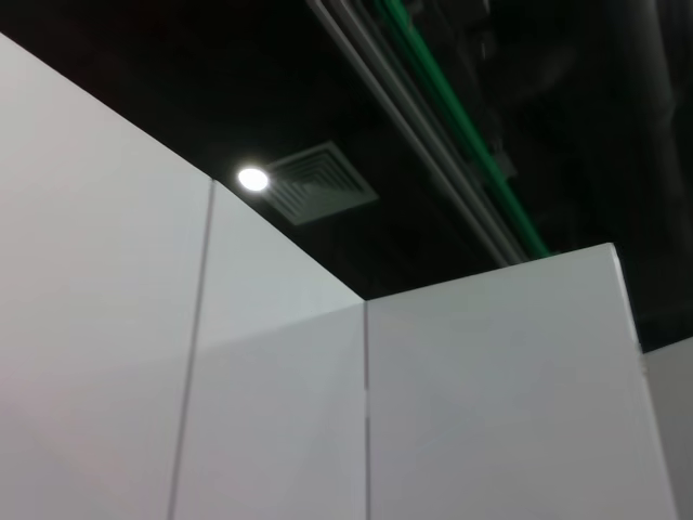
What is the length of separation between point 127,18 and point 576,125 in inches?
98.83

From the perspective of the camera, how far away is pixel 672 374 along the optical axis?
1.487 m

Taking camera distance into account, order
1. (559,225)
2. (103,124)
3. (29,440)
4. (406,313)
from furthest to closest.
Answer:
(559,225), (406,313), (103,124), (29,440)

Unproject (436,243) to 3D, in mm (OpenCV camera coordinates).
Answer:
(660, -136, 4460)

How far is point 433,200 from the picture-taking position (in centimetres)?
397.8

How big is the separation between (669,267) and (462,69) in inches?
131.80

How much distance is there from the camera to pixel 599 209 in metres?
4.663

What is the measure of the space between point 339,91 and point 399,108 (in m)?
0.333

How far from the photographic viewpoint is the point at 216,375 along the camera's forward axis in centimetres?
74.3

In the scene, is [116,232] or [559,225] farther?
[559,225]

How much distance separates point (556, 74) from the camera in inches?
133.28

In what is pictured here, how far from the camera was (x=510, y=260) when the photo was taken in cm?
420.5

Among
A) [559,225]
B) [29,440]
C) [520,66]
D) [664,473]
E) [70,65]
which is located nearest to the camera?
[29,440]

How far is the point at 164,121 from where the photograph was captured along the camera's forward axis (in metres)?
2.972

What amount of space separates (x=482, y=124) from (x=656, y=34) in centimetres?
91.9

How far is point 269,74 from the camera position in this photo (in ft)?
9.372

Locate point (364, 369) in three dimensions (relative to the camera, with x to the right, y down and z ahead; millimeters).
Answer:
(41, 177, 1089)

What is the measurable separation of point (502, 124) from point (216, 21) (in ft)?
5.807

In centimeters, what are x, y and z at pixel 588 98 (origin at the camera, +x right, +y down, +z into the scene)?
(134.0, -89.1, 358.3)

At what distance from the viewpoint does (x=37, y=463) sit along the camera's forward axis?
52.4 cm

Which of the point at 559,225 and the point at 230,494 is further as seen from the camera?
the point at 559,225

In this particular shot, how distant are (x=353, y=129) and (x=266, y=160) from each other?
1.572 ft
